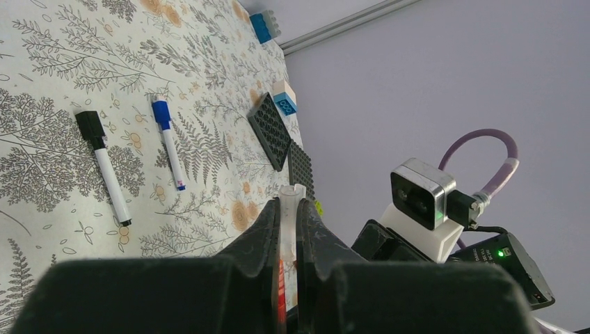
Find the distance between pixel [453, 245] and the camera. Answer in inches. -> 8.7 inches
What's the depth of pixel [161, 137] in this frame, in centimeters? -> 33.7 centimeters
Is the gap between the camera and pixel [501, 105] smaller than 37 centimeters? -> no
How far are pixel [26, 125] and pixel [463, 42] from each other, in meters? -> 0.865 meters
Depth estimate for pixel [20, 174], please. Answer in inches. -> 8.1 inches
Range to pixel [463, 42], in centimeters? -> 74.7 centimeters
